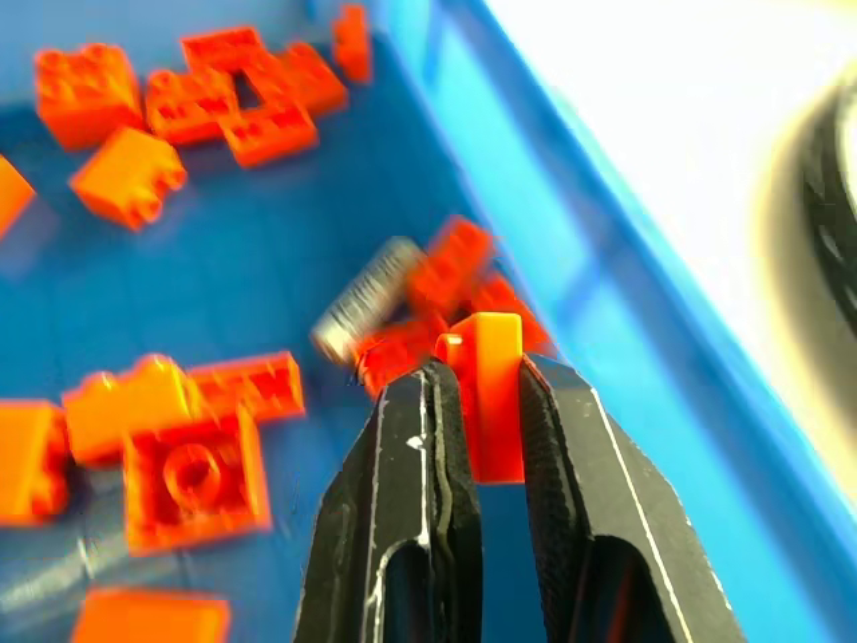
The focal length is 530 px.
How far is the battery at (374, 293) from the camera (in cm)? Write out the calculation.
True span ≈ 4.8 cm
Edge pixels: (324, 352), (417, 245)
Span in pixels = √((417 − 324)² + (352 − 245)²) = 142 px
Depth = focal length × true span / span in pixels = 530 × 4.8 / 142 = 17.9 cm
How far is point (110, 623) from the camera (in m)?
0.128
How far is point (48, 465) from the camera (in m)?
0.144
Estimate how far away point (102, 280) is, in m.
0.184
